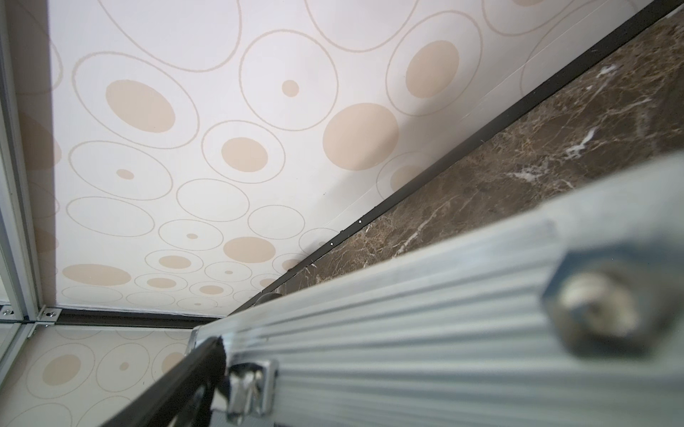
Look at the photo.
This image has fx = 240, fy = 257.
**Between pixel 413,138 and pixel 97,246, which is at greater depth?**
Pixel 97,246

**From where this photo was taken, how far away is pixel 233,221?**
Around 43.1 cm

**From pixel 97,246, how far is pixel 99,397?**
Around 41.6 cm

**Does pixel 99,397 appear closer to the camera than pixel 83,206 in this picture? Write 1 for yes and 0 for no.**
0

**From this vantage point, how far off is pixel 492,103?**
Around 30.4 cm

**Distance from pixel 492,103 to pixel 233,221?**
Around 43.2 cm

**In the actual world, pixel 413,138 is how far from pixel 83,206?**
Around 49.1 cm

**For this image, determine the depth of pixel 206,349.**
Around 8.5 cm

